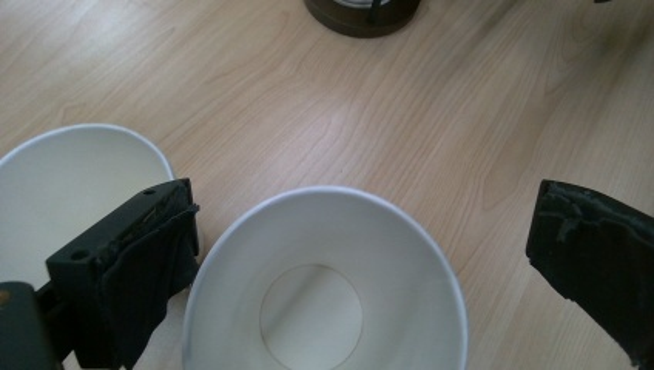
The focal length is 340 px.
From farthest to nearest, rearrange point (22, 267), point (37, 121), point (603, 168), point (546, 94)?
1. point (546, 94)
2. point (603, 168)
3. point (37, 121)
4. point (22, 267)

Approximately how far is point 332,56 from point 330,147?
3.34 inches

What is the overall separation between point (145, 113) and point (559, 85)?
337 mm

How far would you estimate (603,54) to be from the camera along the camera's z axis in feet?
0.998

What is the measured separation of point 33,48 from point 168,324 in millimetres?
238

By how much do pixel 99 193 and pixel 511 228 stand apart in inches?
10.05

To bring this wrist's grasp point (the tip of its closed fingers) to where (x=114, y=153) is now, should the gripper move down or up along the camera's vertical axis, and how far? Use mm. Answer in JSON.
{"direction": "up", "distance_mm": 22}

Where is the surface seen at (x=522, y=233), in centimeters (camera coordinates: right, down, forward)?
(13.8, 3.4, 23.5)

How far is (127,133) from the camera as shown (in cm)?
13.9

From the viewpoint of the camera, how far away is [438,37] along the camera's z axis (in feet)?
0.967

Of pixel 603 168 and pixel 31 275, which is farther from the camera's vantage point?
pixel 603 168

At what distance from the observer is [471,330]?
20.9cm

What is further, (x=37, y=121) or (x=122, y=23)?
(x=122, y=23)

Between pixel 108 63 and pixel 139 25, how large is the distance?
0.043m

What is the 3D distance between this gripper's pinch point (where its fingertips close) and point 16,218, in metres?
0.139

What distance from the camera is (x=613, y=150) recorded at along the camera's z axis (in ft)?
0.876

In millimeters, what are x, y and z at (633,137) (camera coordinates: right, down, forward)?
(252, -39, 273)

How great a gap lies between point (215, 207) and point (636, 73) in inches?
14.90

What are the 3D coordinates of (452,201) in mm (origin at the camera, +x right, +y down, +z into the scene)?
(90, 12, 240)

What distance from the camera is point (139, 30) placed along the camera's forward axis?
10.68 inches

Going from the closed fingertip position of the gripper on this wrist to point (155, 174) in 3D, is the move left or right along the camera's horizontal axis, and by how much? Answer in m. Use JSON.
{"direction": "left", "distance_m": 0.089}

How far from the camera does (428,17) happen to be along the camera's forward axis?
302 mm

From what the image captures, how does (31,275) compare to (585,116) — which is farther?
(585,116)

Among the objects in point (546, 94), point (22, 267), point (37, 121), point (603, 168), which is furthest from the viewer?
point (546, 94)

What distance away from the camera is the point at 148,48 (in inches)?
10.45

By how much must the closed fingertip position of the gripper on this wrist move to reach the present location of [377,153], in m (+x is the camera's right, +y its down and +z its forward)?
(0.027, -0.031, 0.135)

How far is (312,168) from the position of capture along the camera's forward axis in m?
0.239
